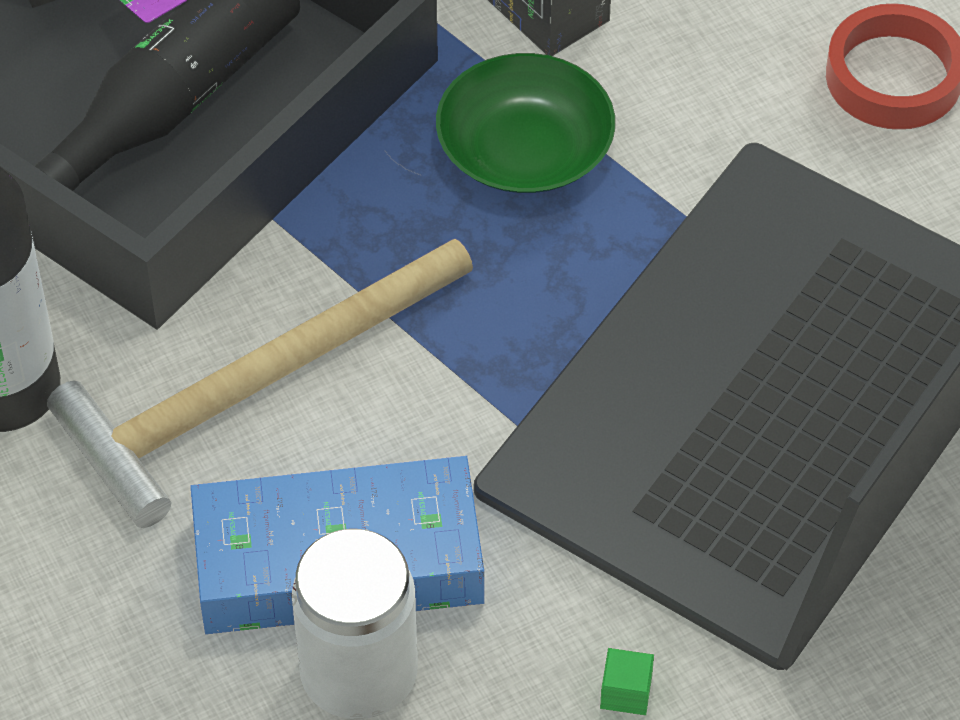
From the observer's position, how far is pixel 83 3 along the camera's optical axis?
2146mm

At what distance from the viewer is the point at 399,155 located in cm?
206.8

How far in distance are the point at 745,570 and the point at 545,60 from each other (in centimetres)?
42.6

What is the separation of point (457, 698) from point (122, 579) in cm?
22.8

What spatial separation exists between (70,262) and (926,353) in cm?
57.3

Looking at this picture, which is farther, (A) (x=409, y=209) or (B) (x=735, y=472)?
(A) (x=409, y=209)

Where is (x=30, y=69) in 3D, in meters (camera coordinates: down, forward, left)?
(-0.206, 2.110, 0.319)

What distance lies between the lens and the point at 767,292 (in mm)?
1985

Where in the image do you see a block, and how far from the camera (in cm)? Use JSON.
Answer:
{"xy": [627, 681], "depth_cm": 179.7}

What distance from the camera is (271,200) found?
2019 millimetres

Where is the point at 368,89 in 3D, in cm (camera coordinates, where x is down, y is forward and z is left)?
(-18.6, 205.1, 7.7)

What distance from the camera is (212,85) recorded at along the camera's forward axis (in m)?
2.063

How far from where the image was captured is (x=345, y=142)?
6.775 ft

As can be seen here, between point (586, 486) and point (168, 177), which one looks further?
point (168, 177)

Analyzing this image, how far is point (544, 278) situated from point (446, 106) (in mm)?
149

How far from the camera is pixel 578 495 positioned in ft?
6.210

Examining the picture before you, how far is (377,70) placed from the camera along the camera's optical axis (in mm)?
2047

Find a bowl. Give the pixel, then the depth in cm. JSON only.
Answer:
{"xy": [525, 122], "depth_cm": 207.9}
